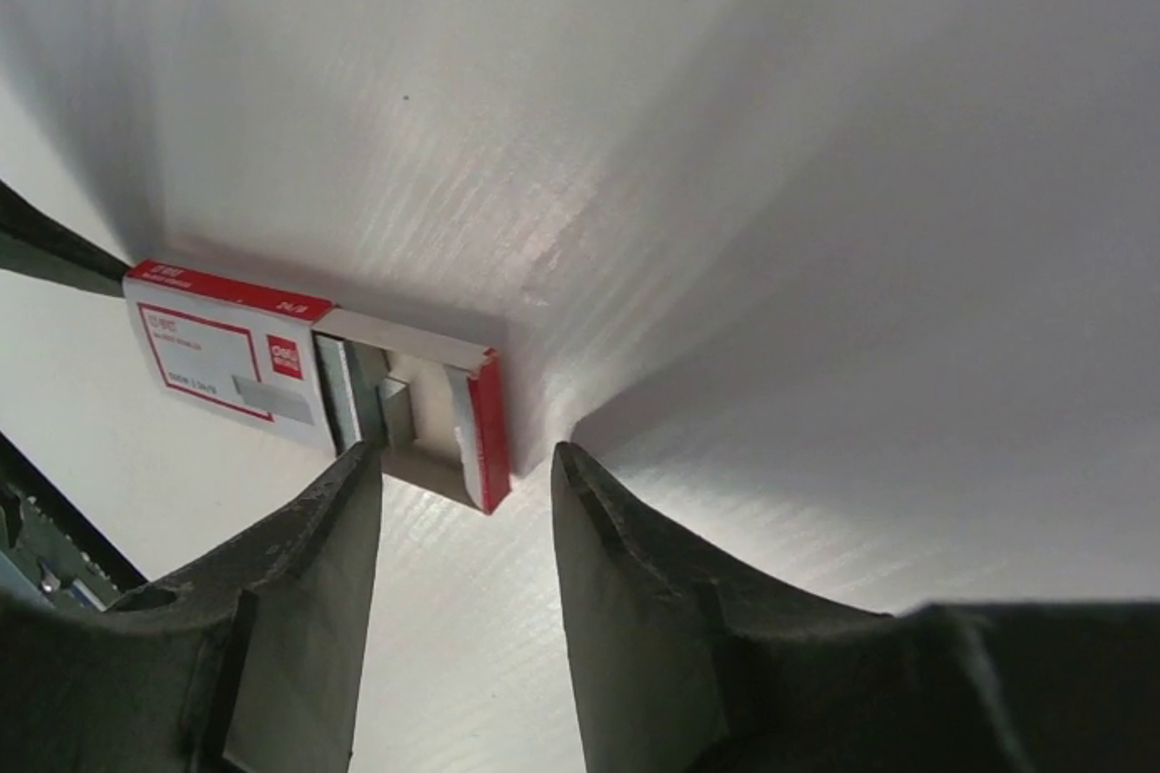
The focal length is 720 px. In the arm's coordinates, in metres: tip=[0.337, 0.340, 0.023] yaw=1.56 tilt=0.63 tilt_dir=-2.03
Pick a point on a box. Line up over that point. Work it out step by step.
Box: at (327, 376)
Spot straight below the gripper: (469, 450)
Offset right in the image ≈ -0.038 m
Offset up in the image ≈ 0.005 m
Image right, in the arm's axes = (cos(yaw), sin(yaw)) = (cos(1.56), sin(1.56)) = (0.011, 1.000)
Image up, in the arm's axes = (-sin(yaw), cos(yaw)) = (-1.000, 0.011)
Move = offset right × image right + offset up × image up = -0.038 × (0.011, 1.000) + 0.005 × (-1.000, 0.011) = (-0.005, -0.038) m
New position = tip + move = (0.337, 0.340) + (-0.005, -0.038) = (0.332, 0.302) m
Distance to move = √((-0.005)² + (-0.038)²) = 0.038 m
Lined up before moving (within 0.02 m)? 0.038 ≥ 0.02, so no
